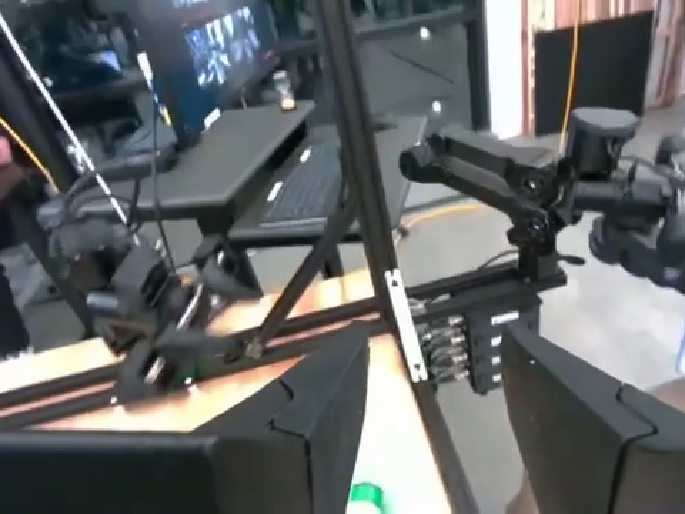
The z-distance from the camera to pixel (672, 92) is 2.87 meters.
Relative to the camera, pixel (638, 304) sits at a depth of 1.63 meters.
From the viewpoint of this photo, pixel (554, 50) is 2.61 meters away.
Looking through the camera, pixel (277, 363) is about 0.71 meters away.
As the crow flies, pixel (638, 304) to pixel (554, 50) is 1.72 meters.
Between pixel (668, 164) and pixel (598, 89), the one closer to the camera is pixel (668, 164).
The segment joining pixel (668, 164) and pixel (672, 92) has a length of 3.09 meters.
